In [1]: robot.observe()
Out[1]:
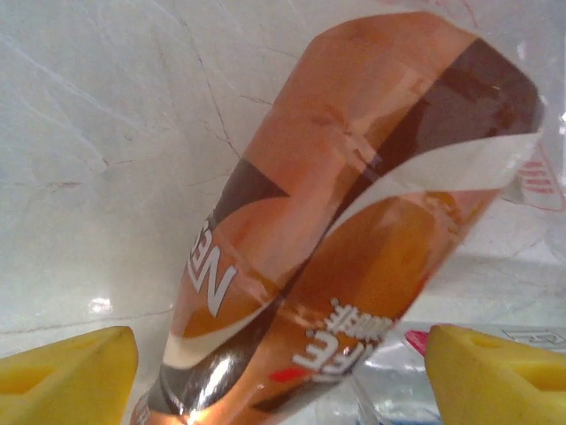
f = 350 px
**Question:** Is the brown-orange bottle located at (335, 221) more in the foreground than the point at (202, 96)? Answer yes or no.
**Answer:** Yes.

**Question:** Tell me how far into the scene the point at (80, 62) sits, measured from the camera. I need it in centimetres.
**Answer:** About 10.3 cm.

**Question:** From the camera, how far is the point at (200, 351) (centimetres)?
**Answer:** The depth is 8.1 cm.

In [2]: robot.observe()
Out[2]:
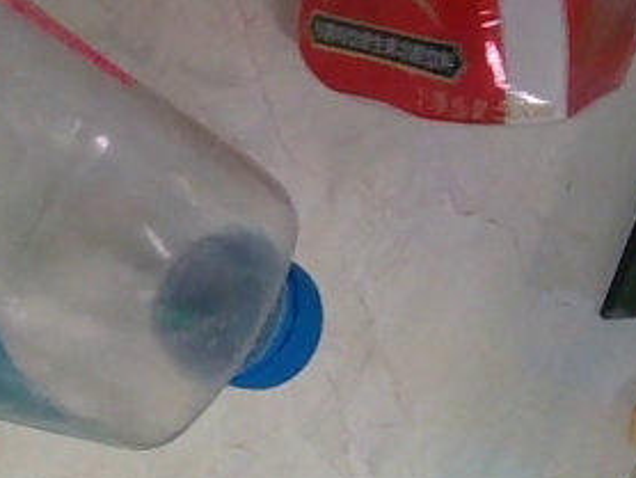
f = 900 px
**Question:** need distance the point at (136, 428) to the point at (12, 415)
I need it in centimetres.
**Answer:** My estimate is 2.2 cm.

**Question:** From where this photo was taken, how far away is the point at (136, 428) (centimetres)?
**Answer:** 13.9 cm.

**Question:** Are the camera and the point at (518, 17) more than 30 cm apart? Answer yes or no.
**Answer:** No.

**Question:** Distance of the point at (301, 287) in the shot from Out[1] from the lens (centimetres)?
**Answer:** Close to 7.0 cm.

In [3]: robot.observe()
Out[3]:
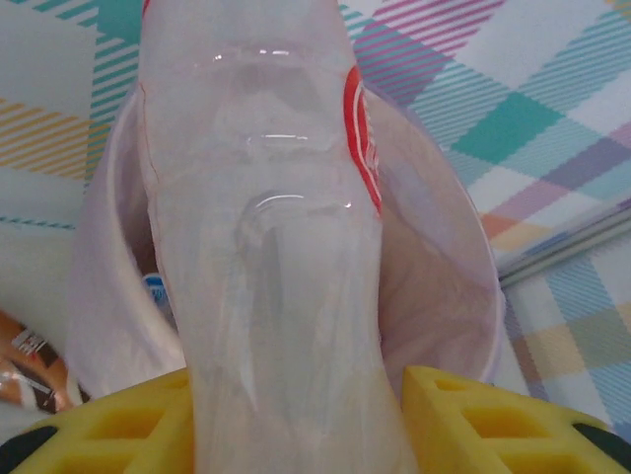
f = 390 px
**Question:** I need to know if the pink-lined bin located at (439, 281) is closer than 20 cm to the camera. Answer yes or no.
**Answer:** No.

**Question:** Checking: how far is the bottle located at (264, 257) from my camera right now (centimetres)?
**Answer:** 7.5 cm, roughly.

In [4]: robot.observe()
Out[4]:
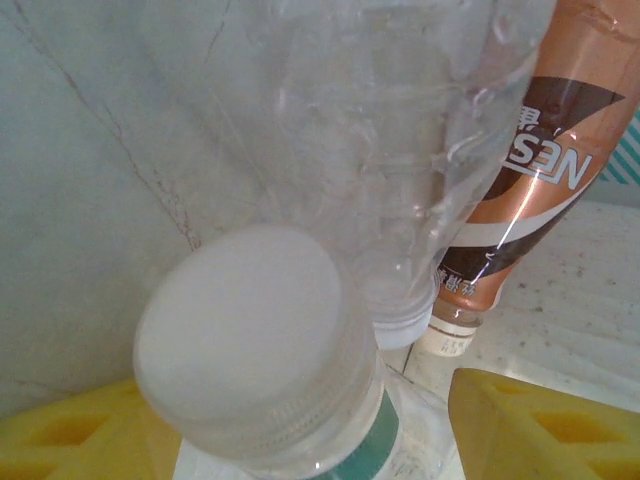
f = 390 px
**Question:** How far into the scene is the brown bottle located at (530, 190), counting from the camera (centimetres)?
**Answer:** About 13.8 cm.

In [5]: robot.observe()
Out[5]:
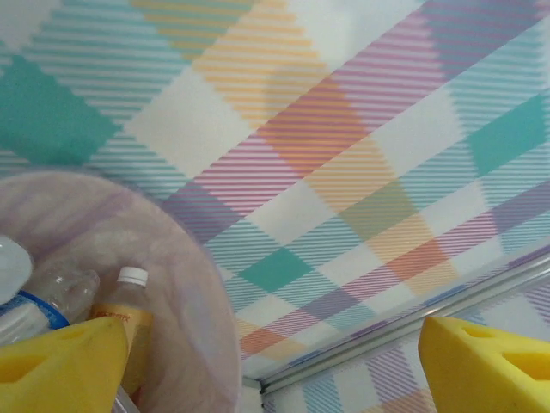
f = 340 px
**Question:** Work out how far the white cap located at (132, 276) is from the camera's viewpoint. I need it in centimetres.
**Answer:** 37.0 cm or so.

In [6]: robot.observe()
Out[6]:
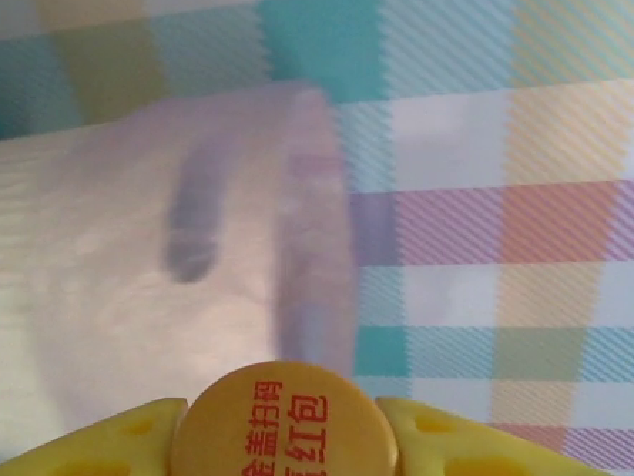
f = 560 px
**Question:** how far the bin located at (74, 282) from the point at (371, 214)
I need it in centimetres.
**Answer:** It comes to 30.6 cm.

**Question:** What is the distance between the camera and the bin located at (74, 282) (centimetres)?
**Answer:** It's about 25.0 cm away.

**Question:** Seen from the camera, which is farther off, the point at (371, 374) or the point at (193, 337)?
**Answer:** The point at (371, 374) is further.

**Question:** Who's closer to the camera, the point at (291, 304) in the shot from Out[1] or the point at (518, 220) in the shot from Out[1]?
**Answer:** The closer one is the point at (291, 304) in the shot from Out[1].

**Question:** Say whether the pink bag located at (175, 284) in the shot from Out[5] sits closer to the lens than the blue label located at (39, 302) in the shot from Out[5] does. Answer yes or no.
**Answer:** No.

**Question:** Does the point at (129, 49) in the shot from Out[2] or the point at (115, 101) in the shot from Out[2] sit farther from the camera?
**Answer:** The farther one is the point at (129, 49) in the shot from Out[2].

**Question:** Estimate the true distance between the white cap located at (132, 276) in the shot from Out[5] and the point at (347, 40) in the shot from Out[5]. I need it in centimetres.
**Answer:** Around 31.9 cm, point to point.

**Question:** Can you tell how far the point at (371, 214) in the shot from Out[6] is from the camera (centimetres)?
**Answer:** About 50.8 cm from the camera.

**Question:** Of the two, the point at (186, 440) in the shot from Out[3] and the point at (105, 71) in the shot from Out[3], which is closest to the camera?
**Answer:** The point at (186, 440) in the shot from Out[3] is nearer.

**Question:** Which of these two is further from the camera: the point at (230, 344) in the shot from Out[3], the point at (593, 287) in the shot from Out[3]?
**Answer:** The point at (593, 287) in the shot from Out[3] sits farther back.

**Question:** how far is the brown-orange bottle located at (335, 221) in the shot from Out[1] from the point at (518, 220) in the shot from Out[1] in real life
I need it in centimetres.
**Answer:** ~12.1 cm

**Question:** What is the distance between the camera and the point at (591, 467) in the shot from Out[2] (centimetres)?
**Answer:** 60.5 cm or so.

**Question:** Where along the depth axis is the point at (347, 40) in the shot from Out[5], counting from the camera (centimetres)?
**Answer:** Approximately 28.6 cm.

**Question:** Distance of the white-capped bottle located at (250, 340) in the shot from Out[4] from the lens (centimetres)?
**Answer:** I'd say 5.6 cm.

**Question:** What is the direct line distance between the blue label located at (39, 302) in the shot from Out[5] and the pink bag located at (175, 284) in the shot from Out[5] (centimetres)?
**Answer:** The distance is about 14.0 cm.

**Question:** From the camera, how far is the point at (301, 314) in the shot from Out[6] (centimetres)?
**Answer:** It's roughly 48.3 cm from the lens.

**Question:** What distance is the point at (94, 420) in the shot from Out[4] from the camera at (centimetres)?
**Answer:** Depth: 6.9 cm.

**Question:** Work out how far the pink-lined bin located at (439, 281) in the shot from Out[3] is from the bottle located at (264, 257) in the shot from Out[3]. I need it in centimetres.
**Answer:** Just about 26.3 cm.

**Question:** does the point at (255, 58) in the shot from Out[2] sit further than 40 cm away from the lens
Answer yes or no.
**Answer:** No.

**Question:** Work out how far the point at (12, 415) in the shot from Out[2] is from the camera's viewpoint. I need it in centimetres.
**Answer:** I'd say 12.3 cm.

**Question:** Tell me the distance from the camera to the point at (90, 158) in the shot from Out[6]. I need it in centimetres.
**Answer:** Its depth is about 27.9 cm.

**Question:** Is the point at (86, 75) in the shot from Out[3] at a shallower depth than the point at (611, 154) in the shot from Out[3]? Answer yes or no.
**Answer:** Yes.

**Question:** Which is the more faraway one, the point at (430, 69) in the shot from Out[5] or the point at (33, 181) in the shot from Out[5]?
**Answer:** Looks like the point at (430, 69) in the shot from Out[5].

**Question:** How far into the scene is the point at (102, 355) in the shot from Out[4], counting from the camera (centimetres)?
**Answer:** About 8.0 cm.

